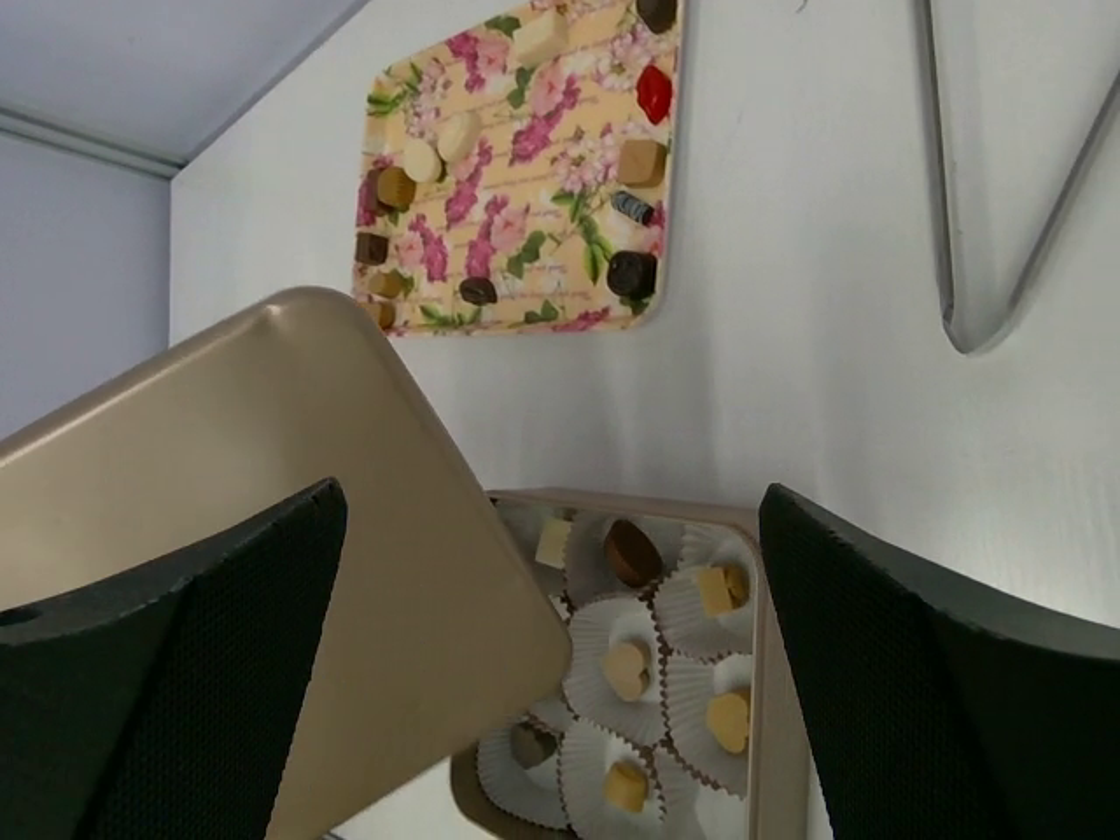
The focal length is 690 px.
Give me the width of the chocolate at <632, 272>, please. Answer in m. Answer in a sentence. The chocolate at <632, 272> measures 0.027 m across.
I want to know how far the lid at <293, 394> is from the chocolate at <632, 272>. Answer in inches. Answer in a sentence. The segment joining the lid at <293, 394> and the chocolate at <632, 272> has a length of 8.5 in.
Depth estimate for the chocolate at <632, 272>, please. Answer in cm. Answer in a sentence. The chocolate at <632, 272> lies at roughly 37.0 cm from the camera.
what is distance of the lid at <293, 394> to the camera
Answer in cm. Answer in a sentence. In camera coordinates, the lid at <293, 394> has a depth of 20.6 cm.
